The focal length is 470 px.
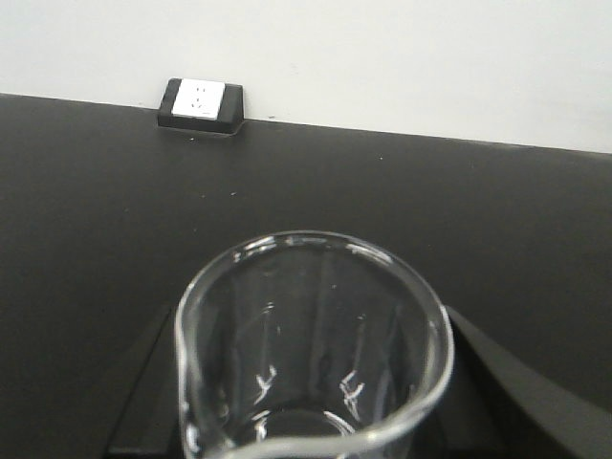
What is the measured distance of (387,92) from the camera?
910 millimetres

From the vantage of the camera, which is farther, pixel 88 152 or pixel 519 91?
pixel 519 91

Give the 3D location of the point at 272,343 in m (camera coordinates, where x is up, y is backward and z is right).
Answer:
(-0.033, -0.123, -0.009)

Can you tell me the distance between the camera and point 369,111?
36.84 inches

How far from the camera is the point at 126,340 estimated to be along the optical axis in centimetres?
45.0

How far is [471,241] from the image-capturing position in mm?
641

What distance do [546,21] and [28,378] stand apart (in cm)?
89.9

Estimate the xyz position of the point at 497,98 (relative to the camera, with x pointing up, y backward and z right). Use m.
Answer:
(0.220, -0.900, 0.364)

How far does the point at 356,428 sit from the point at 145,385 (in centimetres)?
5.9

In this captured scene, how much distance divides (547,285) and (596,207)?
10.18 inches

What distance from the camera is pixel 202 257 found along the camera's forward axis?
1.860 ft

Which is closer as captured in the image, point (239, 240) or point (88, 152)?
point (239, 240)

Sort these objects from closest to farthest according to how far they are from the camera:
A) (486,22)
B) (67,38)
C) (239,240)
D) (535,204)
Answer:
(239,240), (535,204), (486,22), (67,38)

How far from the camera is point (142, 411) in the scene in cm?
8.0

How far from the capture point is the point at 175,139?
0.86 metres

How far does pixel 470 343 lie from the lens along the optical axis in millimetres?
98

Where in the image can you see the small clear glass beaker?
[311, 355]

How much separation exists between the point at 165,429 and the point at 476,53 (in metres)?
0.91
